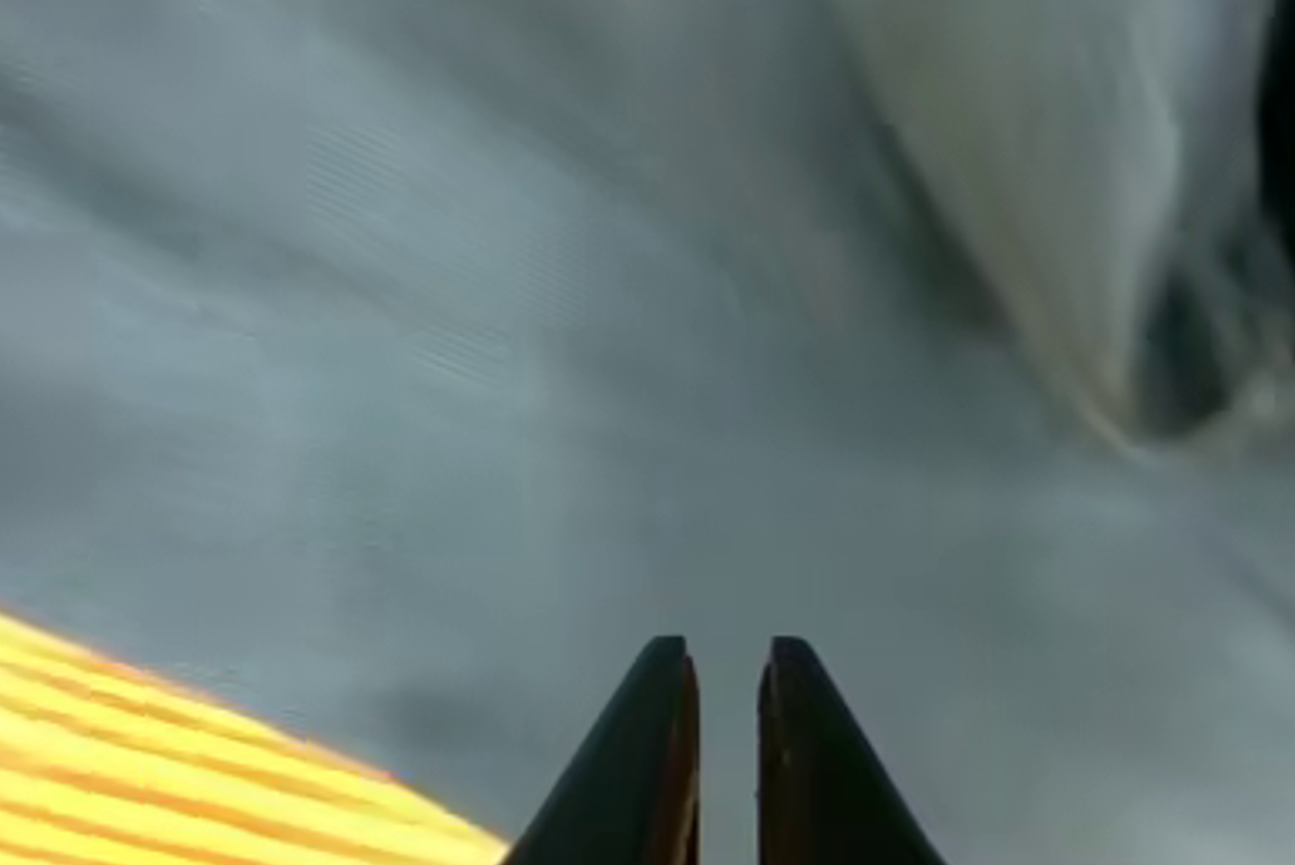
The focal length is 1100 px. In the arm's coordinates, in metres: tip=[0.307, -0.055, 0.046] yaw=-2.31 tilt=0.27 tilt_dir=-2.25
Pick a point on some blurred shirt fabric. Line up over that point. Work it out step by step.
Blurred shirt fabric: at (502, 200)
Going straight down, the gripper lands at: (607, 343)
Gap right in the picture: about -0.012 m
Gap up in the picture: about 0.021 m
Picture right, in the arm's axes = (cos(yaw), sin(yaw)) = (cos(-2.31), sin(-2.31)) = (-0.674, -0.739)
Picture up, in the arm's axes = (-sin(yaw), cos(yaw)) = (0.739, -0.674)
Move = gap right * picture right + gap up * picture up = -0.012 * (-0.674, -0.739) + 0.021 * (0.739, -0.674) = (0.024, -0.005) m
Goal = tip + move = (0.307, -0.055) + (0.024, -0.005) = (0.331, -0.060) m
Length of the move = sqrt(0.024^2 + (-0.005)^2) = 0.025 m
Lined up to begin with (within 0.02 m)? 0.025 >= 0.02, so no
